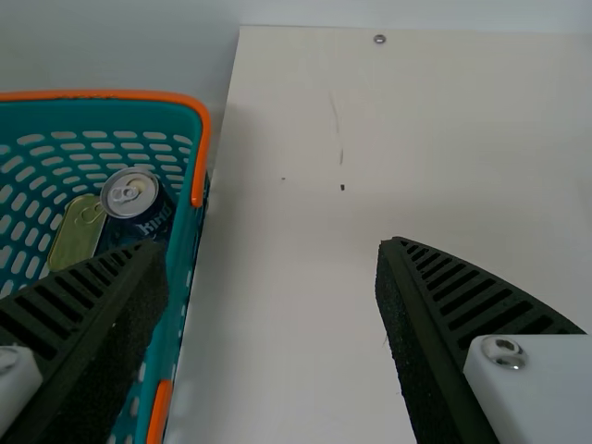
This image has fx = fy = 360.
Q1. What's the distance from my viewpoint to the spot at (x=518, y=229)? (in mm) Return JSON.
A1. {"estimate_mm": 327}

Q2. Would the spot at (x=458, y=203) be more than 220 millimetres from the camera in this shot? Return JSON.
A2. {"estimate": true}

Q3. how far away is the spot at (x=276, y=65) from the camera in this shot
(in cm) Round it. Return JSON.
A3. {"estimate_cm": 42}

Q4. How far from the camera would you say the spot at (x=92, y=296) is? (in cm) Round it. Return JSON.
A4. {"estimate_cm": 9}

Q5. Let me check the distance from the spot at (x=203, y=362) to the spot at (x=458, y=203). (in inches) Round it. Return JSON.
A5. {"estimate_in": 10}

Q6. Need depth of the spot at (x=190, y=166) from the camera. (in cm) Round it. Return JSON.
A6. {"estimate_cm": 29}

